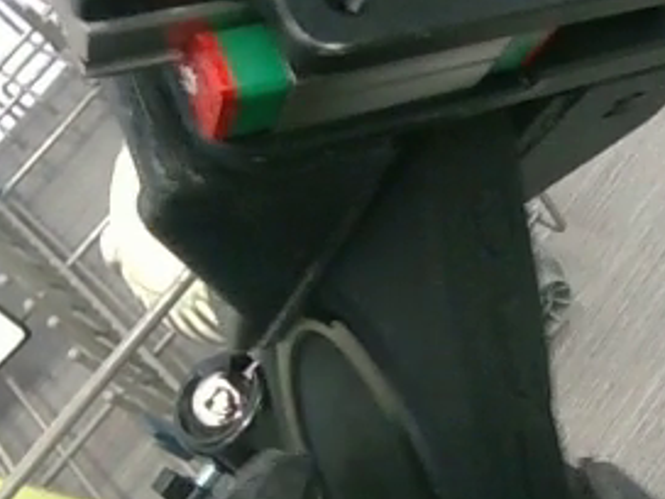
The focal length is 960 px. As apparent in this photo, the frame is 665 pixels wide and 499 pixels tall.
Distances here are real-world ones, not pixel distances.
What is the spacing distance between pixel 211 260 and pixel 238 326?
3.9 centimetres

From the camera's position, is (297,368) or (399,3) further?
(297,368)

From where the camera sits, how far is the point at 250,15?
70 millimetres

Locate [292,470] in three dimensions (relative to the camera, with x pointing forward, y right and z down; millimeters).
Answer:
(134, -6, 31)

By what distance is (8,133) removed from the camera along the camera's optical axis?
2.285ft

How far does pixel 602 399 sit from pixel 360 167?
296mm

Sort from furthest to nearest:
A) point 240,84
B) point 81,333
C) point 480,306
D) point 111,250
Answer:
1. point 81,333
2. point 111,250
3. point 480,306
4. point 240,84

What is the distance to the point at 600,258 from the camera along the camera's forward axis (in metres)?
0.40

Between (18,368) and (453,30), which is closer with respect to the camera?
(453,30)

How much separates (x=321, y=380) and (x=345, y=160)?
0.05 metres

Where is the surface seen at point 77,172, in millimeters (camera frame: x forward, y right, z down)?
(629, -155, -46)

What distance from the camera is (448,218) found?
0.10m

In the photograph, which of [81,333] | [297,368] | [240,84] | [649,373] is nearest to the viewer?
[240,84]

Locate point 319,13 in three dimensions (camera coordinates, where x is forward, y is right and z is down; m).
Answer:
(0.066, -0.001, -0.015)

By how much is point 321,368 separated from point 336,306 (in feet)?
0.05

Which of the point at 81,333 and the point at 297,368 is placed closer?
the point at 297,368

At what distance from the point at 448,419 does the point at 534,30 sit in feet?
0.15

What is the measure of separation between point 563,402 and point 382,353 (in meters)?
0.28

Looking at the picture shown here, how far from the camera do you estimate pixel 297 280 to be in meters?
0.12

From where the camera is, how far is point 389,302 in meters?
0.11

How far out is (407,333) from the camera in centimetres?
11.0

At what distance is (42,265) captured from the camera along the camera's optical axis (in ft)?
1.93

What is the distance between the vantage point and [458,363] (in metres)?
0.10
